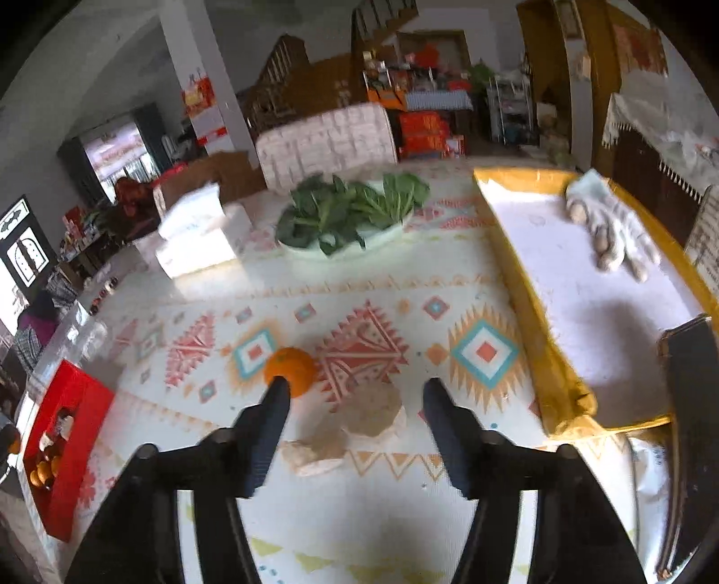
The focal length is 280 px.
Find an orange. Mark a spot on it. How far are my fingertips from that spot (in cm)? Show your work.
Where the fingertips would meet: pixel (357, 386), depth ≈ 12.9 cm
Orange: pixel (290, 364), depth ≈ 17.2 cm
Ahead = object depth - fingertip depth = 17.2 - 12.9 = 4.3 cm
Right of the fingertips ≈ -4.2 cm
Down from the fingertips ≈ -0.2 cm
Straight-line distance = √(ahead² + right² + down²) = √(4.3² + (-4.2)² + (-0.2)²) = 6.0 cm
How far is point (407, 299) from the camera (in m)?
0.226
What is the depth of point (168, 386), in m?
0.220
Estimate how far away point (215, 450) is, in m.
0.067
